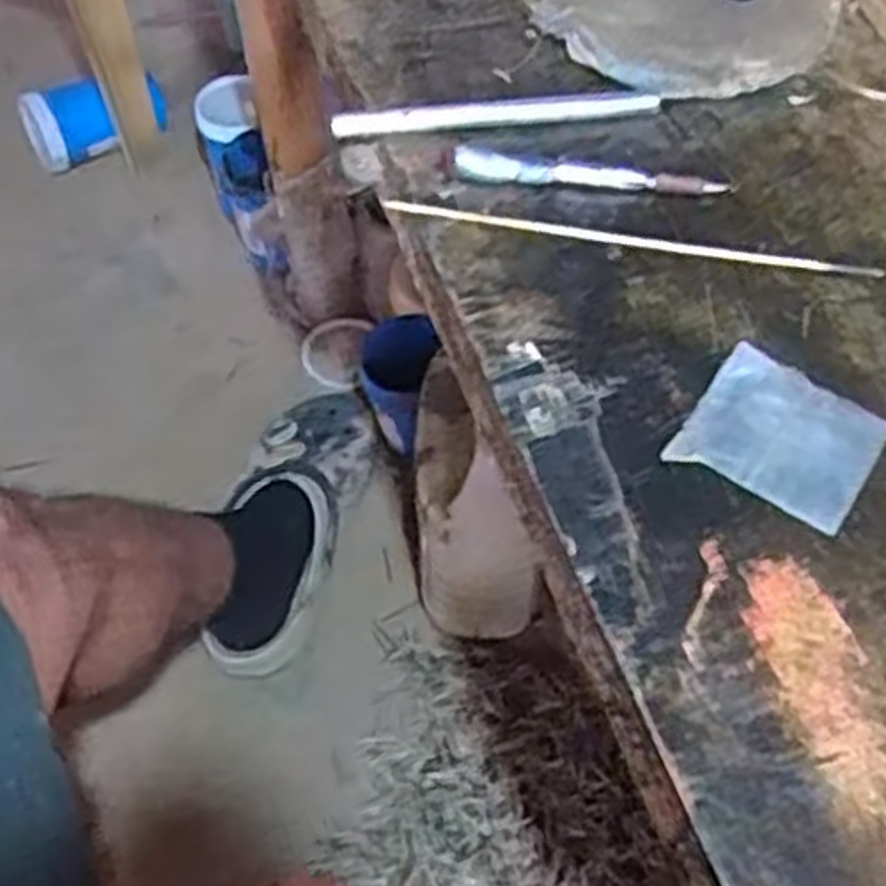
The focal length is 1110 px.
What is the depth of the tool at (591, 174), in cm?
51.9
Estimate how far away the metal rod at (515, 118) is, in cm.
54.7
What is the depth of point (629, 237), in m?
0.506
